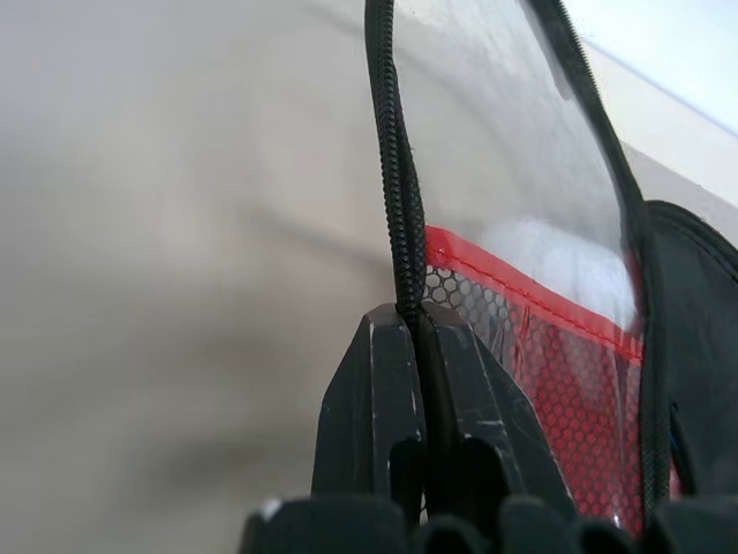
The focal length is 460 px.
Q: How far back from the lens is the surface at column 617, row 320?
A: ~155 millimetres
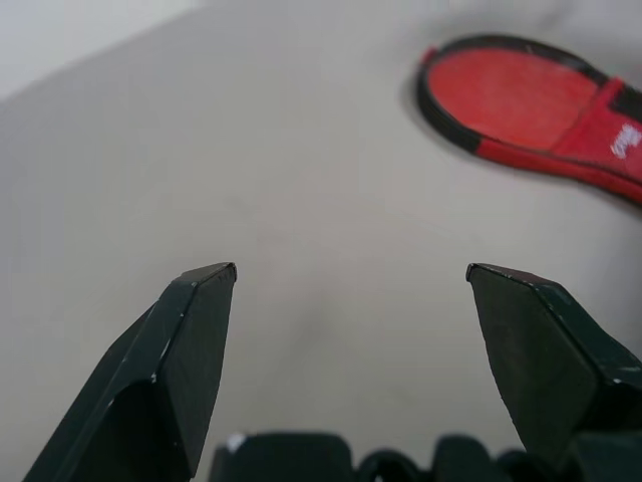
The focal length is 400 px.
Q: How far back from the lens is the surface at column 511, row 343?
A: ~81 millimetres
